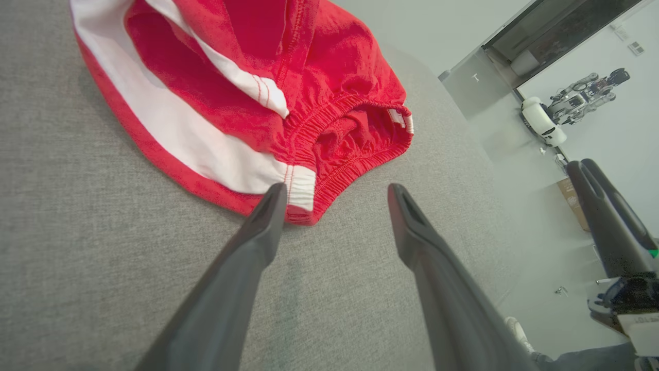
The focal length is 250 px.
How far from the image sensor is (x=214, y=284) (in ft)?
0.204

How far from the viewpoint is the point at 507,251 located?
366mm

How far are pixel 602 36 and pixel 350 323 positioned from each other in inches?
176.16

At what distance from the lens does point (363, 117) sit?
0.227 meters

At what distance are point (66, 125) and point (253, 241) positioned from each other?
12.9 cm

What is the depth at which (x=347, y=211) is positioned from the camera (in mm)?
203

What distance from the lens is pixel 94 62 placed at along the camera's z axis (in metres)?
0.112

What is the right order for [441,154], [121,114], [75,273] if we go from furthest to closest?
[441,154], [121,114], [75,273]

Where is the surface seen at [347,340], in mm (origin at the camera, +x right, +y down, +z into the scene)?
(11, 111, 165)

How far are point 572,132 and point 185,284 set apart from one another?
408.8 centimetres

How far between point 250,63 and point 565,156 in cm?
405.9

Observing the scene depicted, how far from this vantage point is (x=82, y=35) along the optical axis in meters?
0.106

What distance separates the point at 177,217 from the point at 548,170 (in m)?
3.414

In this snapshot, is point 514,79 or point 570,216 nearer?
point 570,216

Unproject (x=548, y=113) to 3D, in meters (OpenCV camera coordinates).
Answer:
(2.652, -0.764, 2.956)

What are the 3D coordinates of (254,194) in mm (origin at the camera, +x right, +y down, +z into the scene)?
(-42, 10, 137)

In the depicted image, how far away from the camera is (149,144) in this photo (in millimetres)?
131

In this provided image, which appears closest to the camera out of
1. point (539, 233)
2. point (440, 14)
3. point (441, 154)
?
point (441, 154)

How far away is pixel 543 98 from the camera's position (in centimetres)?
313.3

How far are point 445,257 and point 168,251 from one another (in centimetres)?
12.8

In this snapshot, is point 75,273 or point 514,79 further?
point 514,79

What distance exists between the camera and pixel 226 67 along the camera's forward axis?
0.133 meters

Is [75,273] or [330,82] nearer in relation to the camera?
[75,273]
